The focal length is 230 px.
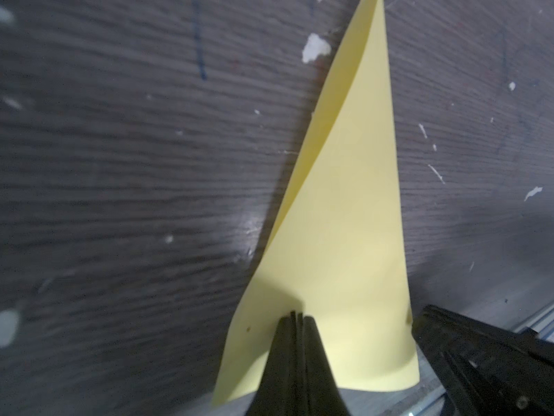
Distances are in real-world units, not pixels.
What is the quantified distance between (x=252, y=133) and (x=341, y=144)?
3.1cm

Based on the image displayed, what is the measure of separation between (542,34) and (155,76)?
0.622ft

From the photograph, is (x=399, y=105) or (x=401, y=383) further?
(x=401, y=383)

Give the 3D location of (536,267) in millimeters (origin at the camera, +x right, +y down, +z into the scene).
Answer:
(257, 55, 219)

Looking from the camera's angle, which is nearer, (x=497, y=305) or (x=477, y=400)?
(x=477, y=400)

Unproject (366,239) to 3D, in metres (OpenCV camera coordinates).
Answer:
(0.037, 0.012, 0.093)

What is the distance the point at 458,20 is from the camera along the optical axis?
8.7cm

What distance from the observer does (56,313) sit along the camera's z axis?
59mm

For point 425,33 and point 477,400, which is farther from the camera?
point 477,400

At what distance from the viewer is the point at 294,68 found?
66 mm

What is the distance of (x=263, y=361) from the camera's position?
0.297 feet

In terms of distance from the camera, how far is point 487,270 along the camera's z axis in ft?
0.548

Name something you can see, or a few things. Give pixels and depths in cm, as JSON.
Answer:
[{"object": "yellow paper", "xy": [345, 216], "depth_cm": 8.6}]

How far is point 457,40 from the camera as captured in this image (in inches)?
3.52

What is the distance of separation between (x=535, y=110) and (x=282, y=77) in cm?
17.3

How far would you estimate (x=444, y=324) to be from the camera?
0.330ft

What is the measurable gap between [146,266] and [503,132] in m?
0.182

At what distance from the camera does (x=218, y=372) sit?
85mm
